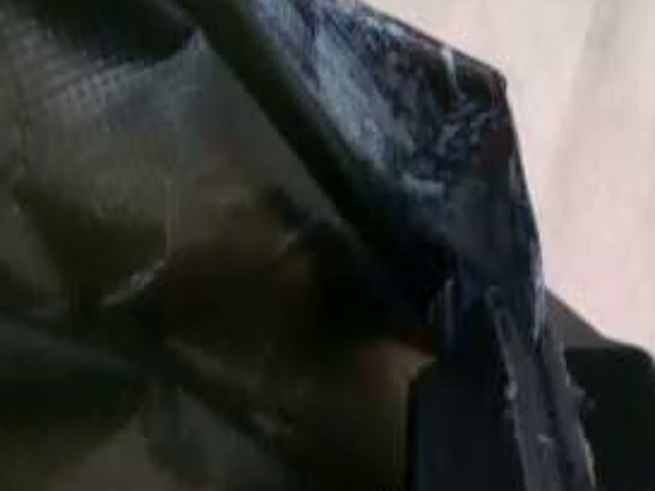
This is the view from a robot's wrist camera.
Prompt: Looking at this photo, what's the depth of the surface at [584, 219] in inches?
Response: ~17 inches

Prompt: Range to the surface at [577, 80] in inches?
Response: ~16 inches

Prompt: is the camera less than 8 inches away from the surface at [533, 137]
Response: No

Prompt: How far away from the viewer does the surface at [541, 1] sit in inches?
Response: ~16 inches

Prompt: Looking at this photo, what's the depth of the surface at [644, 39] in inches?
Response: ~15 inches

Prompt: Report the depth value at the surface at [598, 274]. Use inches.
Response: ~17 inches

